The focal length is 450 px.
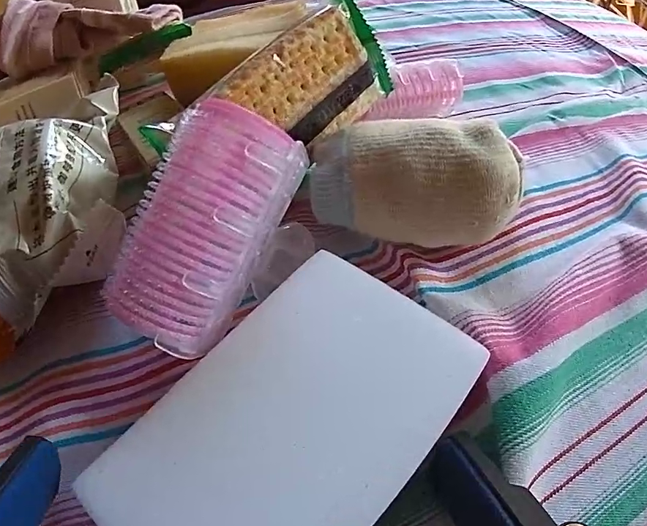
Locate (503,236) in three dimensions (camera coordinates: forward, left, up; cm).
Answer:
(16.6, -7.1, 1.1)

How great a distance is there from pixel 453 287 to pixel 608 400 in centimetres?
6.5

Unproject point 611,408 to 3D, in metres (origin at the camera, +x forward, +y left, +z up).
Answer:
(0.115, -0.093, -0.042)

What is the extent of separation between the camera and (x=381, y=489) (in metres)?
0.088

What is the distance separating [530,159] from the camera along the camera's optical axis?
0.672ft

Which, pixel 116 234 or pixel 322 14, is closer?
pixel 116 234

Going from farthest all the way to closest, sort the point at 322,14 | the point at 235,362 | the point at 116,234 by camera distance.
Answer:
the point at 322,14 > the point at 116,234 > the point at 235,362

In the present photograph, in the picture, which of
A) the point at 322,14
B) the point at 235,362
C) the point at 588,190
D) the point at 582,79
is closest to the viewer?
the point at 235,362

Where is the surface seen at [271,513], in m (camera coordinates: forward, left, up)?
(0.084, 0.010, -0.053)

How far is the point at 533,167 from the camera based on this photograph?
19.9 cm

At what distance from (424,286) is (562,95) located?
212 millimetres

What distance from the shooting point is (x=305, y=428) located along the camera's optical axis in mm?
97

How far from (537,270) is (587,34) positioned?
37.8 centimetres

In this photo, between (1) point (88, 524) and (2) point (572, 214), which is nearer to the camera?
(1) point (88, 524)

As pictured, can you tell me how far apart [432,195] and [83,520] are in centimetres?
13.8

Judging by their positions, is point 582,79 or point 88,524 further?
point 582,79

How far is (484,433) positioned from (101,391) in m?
0.115

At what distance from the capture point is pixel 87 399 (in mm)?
122

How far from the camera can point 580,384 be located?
120 mm

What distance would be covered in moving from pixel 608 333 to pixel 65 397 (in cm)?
18.4

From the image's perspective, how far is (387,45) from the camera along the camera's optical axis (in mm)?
311

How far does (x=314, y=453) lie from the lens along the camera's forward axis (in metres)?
0.093

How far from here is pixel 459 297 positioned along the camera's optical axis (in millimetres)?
141
